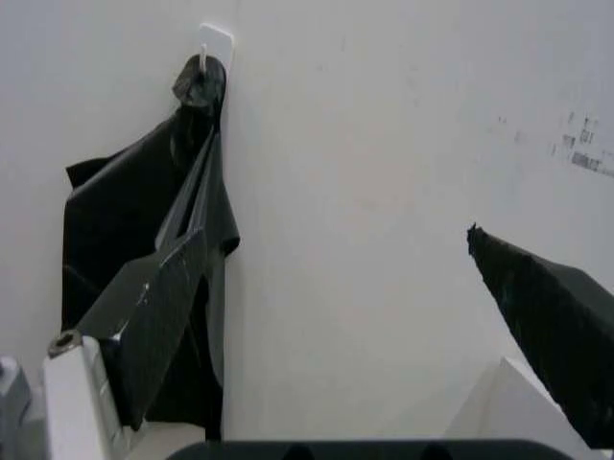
Give me the depth of the point at (x=210, y=33). Give it in cm. Format: JSON
=> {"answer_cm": 41.3}
Say the depth of the point at (x=536, y=393). Give it in cm. Format: JSON
=> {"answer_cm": 38.7}
Find the distance between the point at (x=328, y=428) and the point at (x=536, y=393). Give it in cm. Format: JSON
=> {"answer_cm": 28.6}
